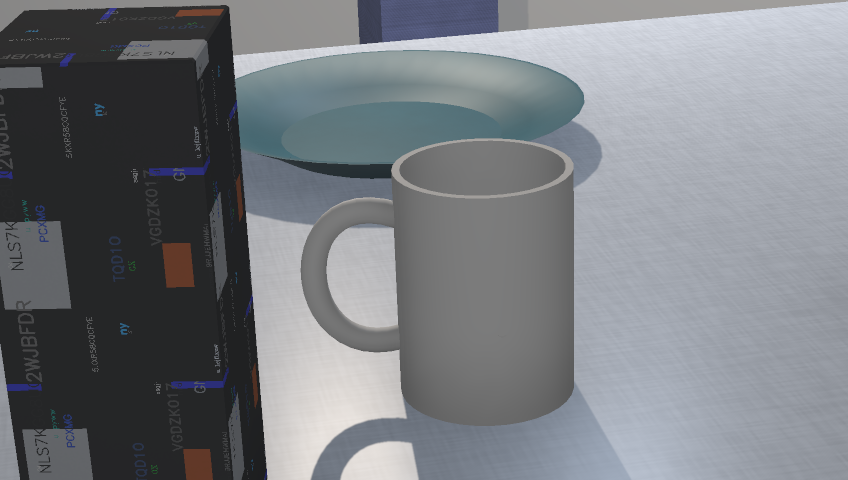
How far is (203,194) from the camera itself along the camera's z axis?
1.530 ft

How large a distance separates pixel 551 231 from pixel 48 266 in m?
0.195

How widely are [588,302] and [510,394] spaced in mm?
118

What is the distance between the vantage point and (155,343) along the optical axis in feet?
1.591

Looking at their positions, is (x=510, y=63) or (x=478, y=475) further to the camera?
(x=510, y=63)

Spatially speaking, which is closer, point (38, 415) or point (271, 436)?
point (38, 415)

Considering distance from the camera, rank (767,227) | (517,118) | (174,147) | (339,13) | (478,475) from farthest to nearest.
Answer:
(339,13), (517,118), (767,227), (478,475), (174,147)

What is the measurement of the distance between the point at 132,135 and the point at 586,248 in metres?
0.352

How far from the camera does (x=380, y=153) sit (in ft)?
2.959

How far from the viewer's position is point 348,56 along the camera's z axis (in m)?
1.024

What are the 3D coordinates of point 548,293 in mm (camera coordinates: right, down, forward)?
(46, 20, 599)

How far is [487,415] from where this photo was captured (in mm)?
608

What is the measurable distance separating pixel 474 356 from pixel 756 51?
1.824 ft

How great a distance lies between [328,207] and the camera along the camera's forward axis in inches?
32.91

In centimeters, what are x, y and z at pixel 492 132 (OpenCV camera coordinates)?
(4.0, -6.2, 93.0)

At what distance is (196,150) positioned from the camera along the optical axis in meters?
0.461

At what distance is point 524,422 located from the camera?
2.006 feet
